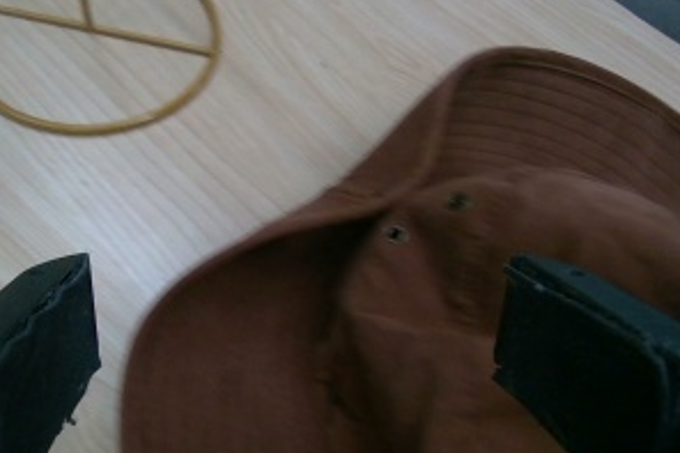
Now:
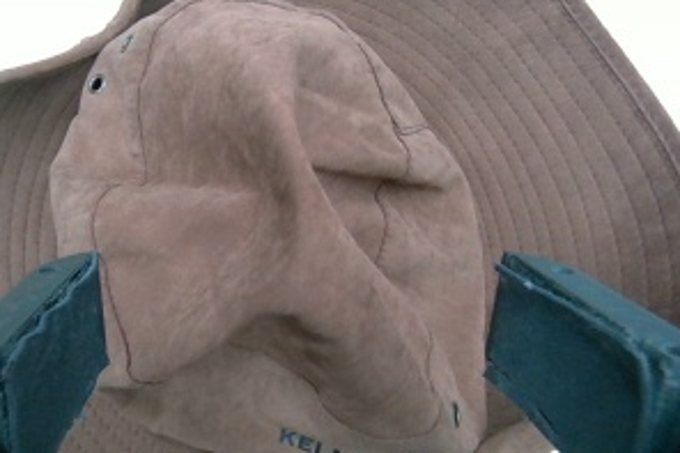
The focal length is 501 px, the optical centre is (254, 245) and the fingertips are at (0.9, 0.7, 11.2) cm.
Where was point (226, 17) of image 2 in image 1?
[591, 190]
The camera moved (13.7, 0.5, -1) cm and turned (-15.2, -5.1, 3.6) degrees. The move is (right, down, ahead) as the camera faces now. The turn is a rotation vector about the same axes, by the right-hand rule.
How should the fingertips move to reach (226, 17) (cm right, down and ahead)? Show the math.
Same point in image 1: (591, 190)
Lens distortion: small
Corrected for the turn = (591, 190) rotated by (15.2, 5.1, -3.6) degrees = (681, 12)
Shift in x = 681 - 226 = 455 px
Pixels from centre = 681 - 254 = 427 px
Depth = (focal length * move right - pixels from centre * move ahead) / shift = (501 * 13.7 - 427 * (-1)) / 455 = (6863.7 - (-427)) / 455 = 7290.7 / 455 = 16.0 cm
Right of the camera = (x - centre x) * depth / focal length = (226 - 254) * 16.0 / 501 = -0.9 cm
Down from the camera = (y - centre y) * depth / focal length = (17 - 245) * 16.0 / 501 = -7.3 cm
Offset = (right, down, depth) - fingertips = (-0.9, -7.3, 16.0) - (0.9, 0.7, 11.2) = (-1.8, -8.0, 4.8) cm
If I closed now, would that point be between the fingertips? no
